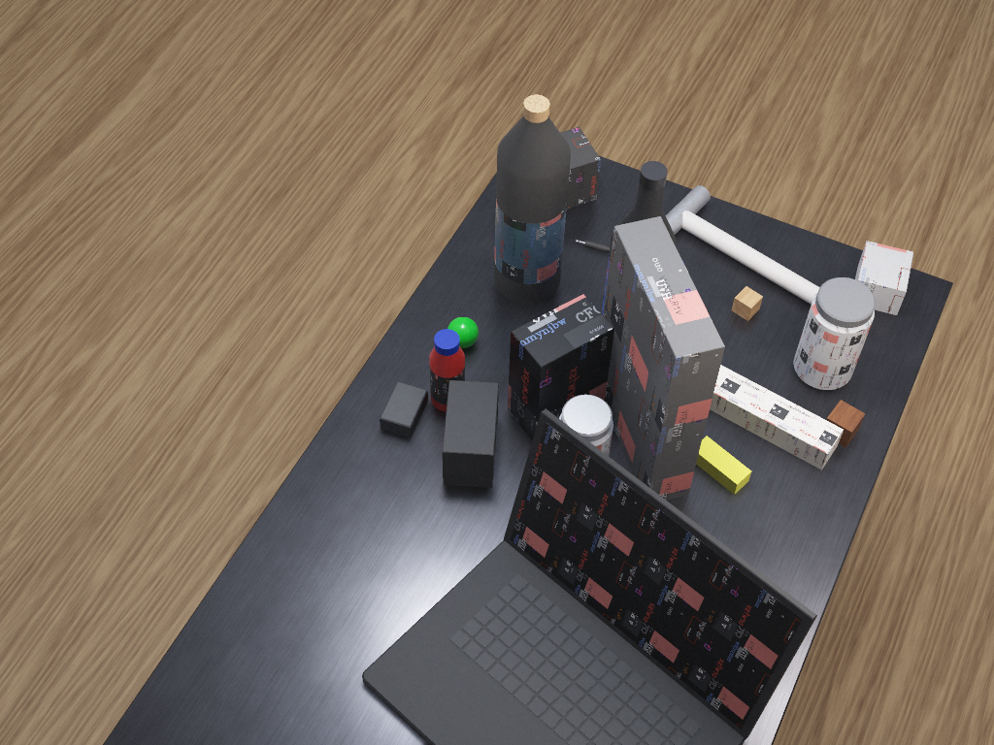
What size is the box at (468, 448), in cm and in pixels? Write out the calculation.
Actual size ≈ 12.3 cm
Edges: (466, 485), (473, 381)
Apparent size = √((473 − 466)² + (485 − 381)²) = 104 px
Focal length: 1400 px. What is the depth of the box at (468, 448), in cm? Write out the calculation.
Distance = focal length × actual size ÷ apparent size = 1400 × 12.3 ÷ 104 = 165.6 cm
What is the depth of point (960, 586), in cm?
237.3
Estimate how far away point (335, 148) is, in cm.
295.6
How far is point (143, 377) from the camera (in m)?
2.60
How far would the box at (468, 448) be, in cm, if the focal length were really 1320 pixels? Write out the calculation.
Distance = focal length × actual size ÷ apparent size = 1320 × 12.3 ÷ 104 = 156.1 cm
